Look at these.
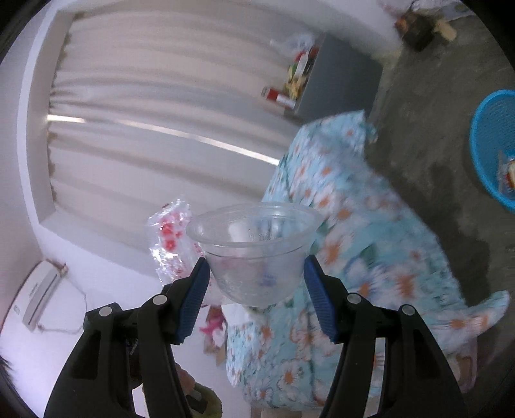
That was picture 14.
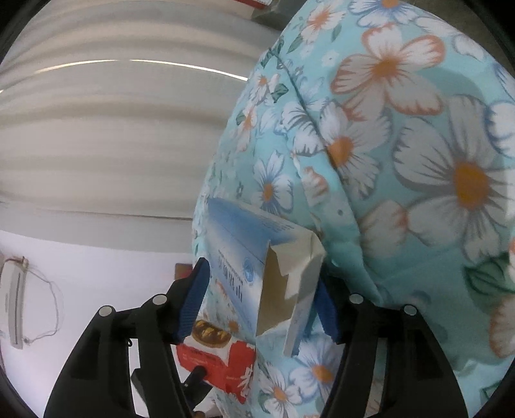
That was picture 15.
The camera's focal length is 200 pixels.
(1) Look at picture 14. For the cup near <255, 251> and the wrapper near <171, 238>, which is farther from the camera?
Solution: The wrapper.
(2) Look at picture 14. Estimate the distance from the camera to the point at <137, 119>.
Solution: 1038 mm.
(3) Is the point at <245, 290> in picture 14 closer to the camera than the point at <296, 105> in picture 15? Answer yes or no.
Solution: Yes.
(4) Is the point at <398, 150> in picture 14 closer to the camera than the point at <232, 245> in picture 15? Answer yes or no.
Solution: No.
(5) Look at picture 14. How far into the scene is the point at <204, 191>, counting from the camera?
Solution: 1342 mm.
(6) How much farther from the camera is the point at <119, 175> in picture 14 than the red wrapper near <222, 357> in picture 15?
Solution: 1012 mm.
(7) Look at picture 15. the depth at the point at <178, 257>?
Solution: 1266 mm.
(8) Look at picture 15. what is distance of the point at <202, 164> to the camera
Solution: 1116 mm.
